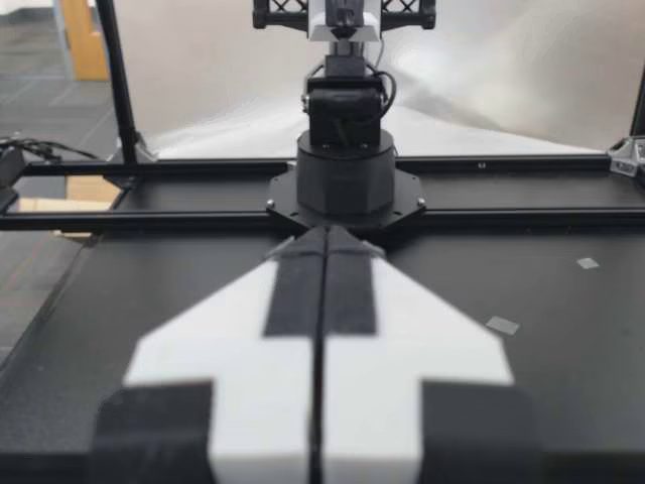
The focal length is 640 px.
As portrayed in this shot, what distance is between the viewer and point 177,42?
974mm

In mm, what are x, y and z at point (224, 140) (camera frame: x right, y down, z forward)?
(-155, -181, 1047)

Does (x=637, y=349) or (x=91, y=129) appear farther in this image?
(x=91, y=129)

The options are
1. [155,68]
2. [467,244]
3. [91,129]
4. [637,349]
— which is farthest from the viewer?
[91,129]

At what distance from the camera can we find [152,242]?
0.79 metres

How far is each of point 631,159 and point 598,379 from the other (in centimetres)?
49.9

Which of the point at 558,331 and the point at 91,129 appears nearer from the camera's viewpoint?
the point at 558,331

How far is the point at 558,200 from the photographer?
2.867ft

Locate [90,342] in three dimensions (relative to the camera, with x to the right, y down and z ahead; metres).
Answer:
(-0.220, 0.087, 0.615)

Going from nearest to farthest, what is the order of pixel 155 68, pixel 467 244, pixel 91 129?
pixel 467 244 < pixel 155 68 < pixel 91 129

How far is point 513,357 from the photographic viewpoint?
58.2cm

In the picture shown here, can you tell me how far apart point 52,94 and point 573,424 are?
3406 mm

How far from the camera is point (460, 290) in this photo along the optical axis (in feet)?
2.23

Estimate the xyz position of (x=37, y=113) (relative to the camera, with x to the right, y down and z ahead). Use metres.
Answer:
(-1.354, -0.664, 3.082)

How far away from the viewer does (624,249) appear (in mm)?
747

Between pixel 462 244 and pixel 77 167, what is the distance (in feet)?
1.86

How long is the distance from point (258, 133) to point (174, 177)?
16.3 cm

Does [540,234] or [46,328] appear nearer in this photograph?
[46,328]

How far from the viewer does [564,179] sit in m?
0.93

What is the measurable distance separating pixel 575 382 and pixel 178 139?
2.422 feet

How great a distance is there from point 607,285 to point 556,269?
5.5 cm

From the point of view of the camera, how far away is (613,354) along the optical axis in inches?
22.95

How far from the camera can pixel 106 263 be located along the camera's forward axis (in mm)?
743
